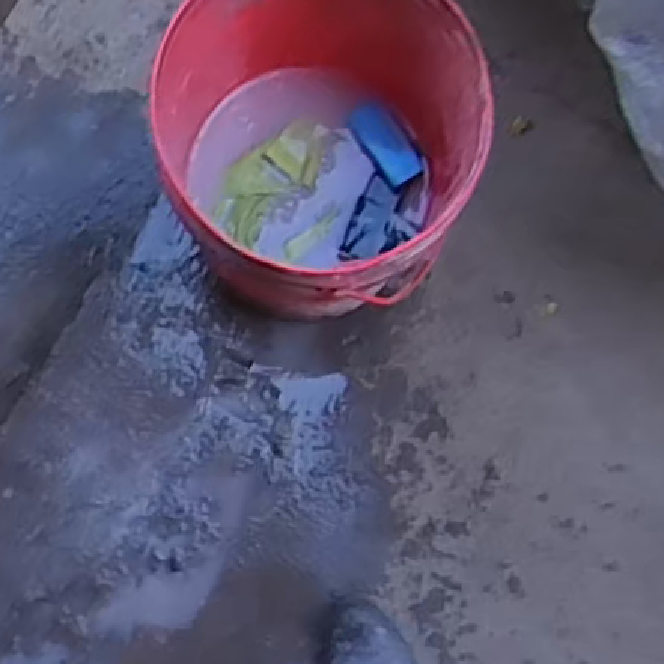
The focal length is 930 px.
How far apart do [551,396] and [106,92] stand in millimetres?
732

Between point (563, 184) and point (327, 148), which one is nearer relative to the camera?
point (327, 148)

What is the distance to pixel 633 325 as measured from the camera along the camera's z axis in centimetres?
116.6

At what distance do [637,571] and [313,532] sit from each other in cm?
39.5

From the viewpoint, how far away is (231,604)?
3.639 ft

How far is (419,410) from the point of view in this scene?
1.175 m

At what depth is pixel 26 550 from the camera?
3.650ft

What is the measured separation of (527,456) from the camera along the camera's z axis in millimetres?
1161

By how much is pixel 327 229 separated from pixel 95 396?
1.187ft

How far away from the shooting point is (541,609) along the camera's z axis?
3.704 feet

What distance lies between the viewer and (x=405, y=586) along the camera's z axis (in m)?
1.130

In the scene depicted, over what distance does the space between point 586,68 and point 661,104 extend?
0.152m

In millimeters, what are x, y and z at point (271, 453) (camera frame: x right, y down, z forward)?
(-75, 153, 1159)

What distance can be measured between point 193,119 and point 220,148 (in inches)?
1.76

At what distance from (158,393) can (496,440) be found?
1.396 ft

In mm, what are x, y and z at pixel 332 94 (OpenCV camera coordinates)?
(0, -273, 1081)

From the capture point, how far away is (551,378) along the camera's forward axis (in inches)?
45.97

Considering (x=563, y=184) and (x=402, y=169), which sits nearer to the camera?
(x=402, y=169)

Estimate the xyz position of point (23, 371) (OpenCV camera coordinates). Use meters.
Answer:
(-0.416, 0.053, 1.240)

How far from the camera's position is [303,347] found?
46.60 inches
